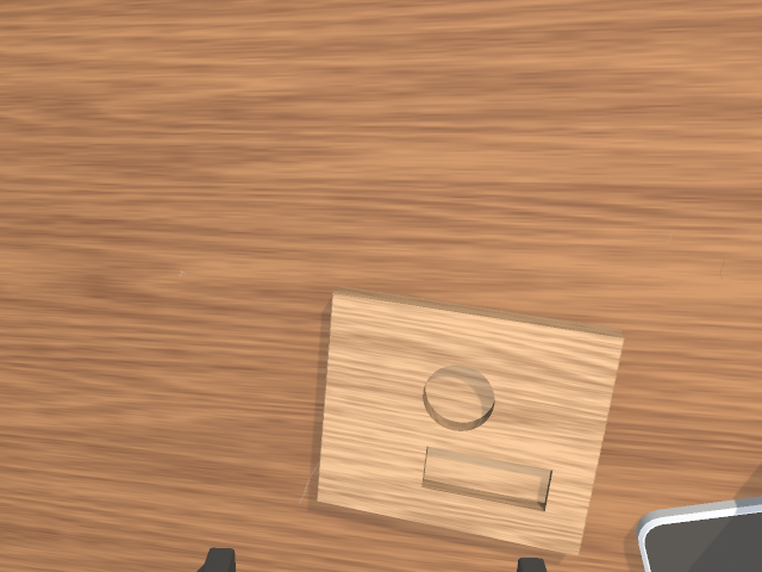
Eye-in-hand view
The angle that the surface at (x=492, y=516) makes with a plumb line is 90 degrees.
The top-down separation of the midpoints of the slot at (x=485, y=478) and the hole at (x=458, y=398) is 3.4 centimeters.
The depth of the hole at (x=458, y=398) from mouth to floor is 0.7 centimeters.
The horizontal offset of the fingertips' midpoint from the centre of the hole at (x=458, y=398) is 1.2 centimeters.
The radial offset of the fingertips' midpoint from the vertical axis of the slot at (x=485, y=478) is 4.5 centimeters.
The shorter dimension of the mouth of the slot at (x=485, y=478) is 1.8 centimeters.
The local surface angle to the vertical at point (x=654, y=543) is 90 degrees.
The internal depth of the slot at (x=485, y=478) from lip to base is 0.6 centimeters.
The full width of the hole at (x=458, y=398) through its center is 2.7 centimeters.
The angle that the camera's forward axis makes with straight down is 20 degrees.
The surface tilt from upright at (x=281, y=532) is 90 degrees.
